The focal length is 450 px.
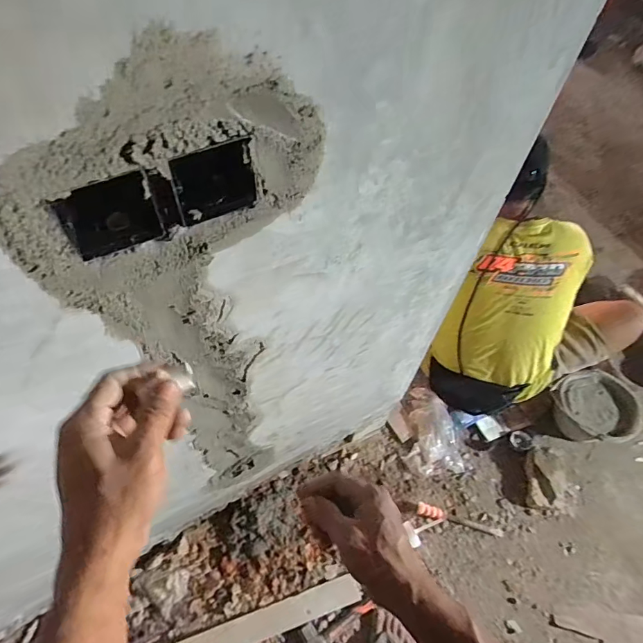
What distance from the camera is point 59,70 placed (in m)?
0.249

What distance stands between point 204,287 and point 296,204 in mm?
127

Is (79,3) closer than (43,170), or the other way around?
(79,3)

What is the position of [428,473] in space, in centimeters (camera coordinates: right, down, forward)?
(34.2, 48.5, 144.4)

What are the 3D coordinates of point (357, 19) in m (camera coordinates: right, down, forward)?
(0.026, -0.217, 0.326)

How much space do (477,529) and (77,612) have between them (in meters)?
1.345

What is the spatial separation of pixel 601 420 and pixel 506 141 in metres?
1.178

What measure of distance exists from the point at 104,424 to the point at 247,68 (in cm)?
26.5

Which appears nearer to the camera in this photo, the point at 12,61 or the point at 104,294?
the point at 12,61

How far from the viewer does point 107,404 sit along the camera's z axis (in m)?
0.330

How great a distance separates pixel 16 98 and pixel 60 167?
4.9 centimetres

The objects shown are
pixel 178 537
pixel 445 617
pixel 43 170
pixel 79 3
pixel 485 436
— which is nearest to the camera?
pixel 79 3

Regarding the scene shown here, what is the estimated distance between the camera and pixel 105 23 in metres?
0.242

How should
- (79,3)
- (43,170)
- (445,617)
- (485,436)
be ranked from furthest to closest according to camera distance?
(485,436), (445,617), (43,170), (79,3)

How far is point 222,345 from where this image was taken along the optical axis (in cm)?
57.8

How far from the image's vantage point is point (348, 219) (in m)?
0.502

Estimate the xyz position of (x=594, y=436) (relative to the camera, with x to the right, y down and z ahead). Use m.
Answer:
(0.830, 0.349, 1.379)

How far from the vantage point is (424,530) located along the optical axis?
1.342m

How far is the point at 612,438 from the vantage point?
136.9cm

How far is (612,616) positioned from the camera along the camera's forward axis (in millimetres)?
1255

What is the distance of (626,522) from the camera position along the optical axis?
1.369 m

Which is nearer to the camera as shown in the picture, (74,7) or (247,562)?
(74,7)

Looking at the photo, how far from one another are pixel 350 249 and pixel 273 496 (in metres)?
1.020
